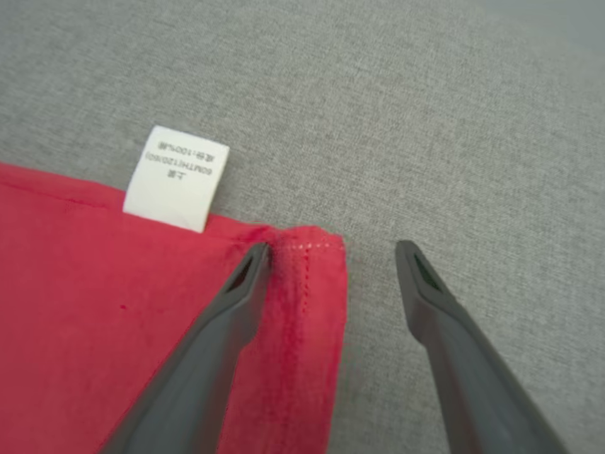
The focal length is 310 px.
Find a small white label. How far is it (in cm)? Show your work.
Position in the image: (182, 161)
Edge pixels: (162, 221), (189, 134)
Span in pixels = sqrt((189 - 162)^2 + (221 - 134)^2) = 91 px
True span: about 3.2 cm
Distance from the camera = focal length * true span / span in pixels = 310 * 3.2 / 91 = 10.9 cm
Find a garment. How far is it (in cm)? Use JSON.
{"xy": [67, 285], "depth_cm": 9.8}
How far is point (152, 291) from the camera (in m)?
0.101
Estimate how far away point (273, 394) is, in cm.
9.4
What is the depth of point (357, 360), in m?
0.106
